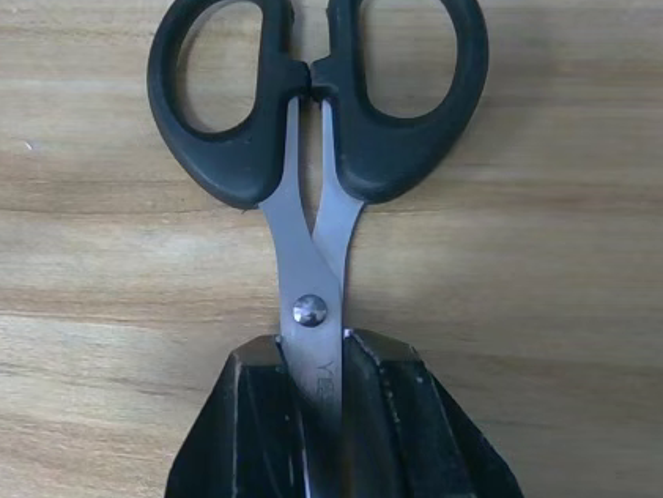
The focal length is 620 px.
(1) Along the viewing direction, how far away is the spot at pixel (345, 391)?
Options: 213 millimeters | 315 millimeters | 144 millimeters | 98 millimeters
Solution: 98 millimeters
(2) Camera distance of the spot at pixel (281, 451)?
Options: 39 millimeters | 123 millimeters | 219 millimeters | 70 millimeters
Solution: 70 millimeters
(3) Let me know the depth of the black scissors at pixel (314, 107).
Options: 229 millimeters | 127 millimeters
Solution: 127 millimeters
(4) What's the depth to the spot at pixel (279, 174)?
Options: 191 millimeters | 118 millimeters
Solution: 118 millimeters
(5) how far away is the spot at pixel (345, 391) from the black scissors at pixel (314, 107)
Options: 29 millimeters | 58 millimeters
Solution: 58 millimeters
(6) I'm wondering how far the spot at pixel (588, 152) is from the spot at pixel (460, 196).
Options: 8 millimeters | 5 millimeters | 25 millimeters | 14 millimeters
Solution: 25 millimeters
